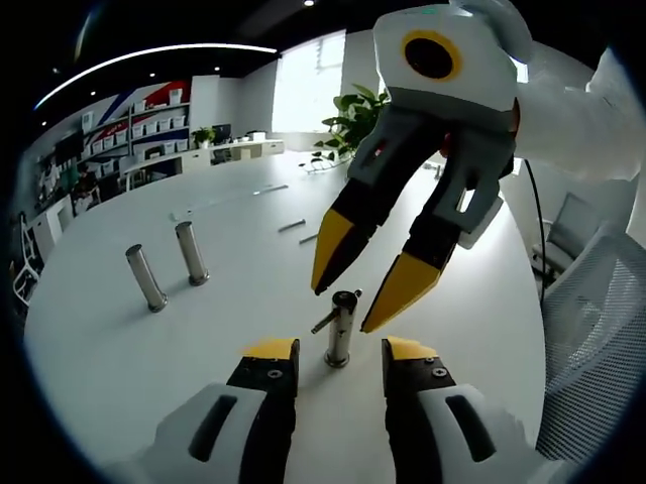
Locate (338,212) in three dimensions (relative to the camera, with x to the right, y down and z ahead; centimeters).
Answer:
(0.1, -2.0, 12.0)

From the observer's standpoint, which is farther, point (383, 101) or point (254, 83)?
point (254, 83)

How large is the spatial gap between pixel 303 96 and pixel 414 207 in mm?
3719

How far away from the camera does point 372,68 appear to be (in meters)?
2.036

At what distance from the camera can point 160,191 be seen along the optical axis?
509 mm

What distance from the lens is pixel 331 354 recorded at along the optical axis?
133mm

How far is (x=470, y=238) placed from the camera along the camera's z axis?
0.286 feet

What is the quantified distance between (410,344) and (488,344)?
0.126 meters

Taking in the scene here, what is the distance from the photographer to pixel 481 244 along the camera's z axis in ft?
1.083

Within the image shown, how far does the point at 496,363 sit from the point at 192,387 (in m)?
0.245

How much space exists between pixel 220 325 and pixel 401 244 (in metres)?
0.252

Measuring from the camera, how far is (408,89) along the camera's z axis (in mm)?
89

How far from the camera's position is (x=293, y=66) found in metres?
2.932

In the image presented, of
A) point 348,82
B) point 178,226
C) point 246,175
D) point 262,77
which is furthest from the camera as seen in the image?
point 262,77

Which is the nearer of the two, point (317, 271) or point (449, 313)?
point (317, 271)

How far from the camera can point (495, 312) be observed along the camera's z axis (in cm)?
18.5

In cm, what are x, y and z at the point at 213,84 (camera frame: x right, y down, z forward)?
(-307.7, -408.2, 353.3)
